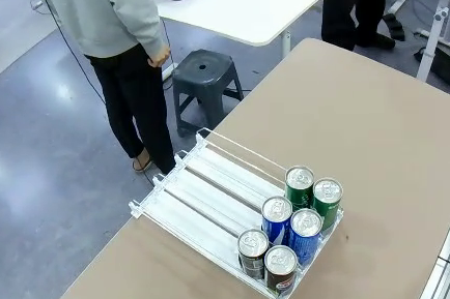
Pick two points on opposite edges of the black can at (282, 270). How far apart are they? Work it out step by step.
Physical span ≈ 4.8 cm
Opposite edges: (265, 270), (296, 270)
Span in the image = 296 − 265 = 31 px
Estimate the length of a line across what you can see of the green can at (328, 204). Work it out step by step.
Physical span ≈ 4.7 cm
Opposite edges: (312, 204), (339, 205)
Span in the image = √((339 − 312)² + (205 − 204)²) = 27 px
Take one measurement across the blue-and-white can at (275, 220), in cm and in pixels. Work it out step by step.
Physical span ≈ 4.4 cm
Opposite edges: (262, 220), (289, 220)
Span in the image = 289 − 262 = 27 px
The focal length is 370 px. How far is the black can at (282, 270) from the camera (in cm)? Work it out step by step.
Depth = focal length × physical span / span in the image = 370 × 4.8 / 31 = 57.3 cm
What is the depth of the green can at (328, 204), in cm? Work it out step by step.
Depth = focal length × physical span / span in the image = 370 × 4.7 / 27 = 64.4 cm
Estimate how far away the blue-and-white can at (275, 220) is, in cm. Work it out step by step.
Depth = focal length × physical span / span in the image = 370 × 4.4 / 27 = 60.3 cm
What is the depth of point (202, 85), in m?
1.703
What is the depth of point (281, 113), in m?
0.916
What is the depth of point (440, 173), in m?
0.793
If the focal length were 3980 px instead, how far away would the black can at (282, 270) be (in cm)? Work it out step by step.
Depth = focal length × physical span / span in the image = 3980 × 4.8 / 31 = 616.3 cm
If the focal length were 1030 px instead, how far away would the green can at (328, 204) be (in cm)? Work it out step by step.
Depth = focal length × physical span / span in the image = 1030 × 4.7 / 27 = 179.3 cm
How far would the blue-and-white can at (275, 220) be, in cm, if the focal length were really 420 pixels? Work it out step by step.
Depth = focal length × physical span / span in the image = 420 × 4.4 / 27 = 68.4 cm
